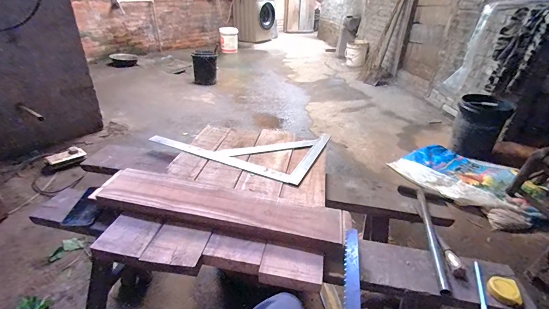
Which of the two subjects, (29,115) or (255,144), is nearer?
(255,144)

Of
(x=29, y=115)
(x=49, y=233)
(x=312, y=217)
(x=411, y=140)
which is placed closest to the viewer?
(x=312, y=217)

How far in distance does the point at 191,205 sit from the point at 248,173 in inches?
9.49

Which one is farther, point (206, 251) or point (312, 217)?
point (312, 217)

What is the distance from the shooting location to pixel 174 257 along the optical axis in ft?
2.10

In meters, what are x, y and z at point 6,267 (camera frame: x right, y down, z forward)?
(-1.075, 0.452, 1.164)

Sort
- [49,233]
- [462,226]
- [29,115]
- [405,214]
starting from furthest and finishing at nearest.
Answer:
[29,115] → [462,226] → [49,233] → [405,214]

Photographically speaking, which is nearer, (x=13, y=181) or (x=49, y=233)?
(x=49, y=233)

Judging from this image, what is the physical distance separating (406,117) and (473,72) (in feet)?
2.00

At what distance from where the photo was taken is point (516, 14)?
201.1 cm

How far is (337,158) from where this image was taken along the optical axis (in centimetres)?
205.9

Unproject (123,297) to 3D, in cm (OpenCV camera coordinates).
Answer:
(-56.0, 53.1, 107.2)

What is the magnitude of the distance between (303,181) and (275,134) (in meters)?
0.34

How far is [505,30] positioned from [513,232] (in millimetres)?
1474

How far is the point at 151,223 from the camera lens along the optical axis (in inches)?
28.42

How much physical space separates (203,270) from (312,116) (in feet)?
6.14

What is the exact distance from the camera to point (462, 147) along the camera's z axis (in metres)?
2.01

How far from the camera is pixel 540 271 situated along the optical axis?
1.19 meters

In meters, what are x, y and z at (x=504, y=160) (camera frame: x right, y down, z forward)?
(1.653, 0.046, 2.080)

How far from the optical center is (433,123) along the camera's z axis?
248.8cm

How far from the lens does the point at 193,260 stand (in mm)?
626

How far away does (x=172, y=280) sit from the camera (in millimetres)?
1150

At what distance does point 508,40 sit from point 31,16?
289.8 centimetres
